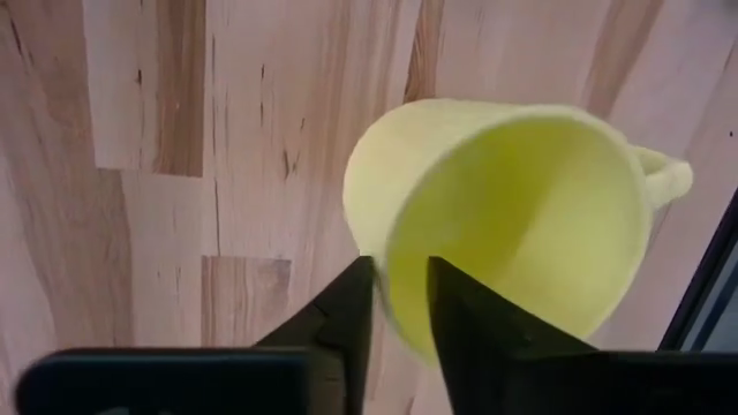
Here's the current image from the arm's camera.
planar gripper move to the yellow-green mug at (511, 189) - right by 50 mm; up by 9 mm
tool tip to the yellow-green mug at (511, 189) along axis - 58 mm
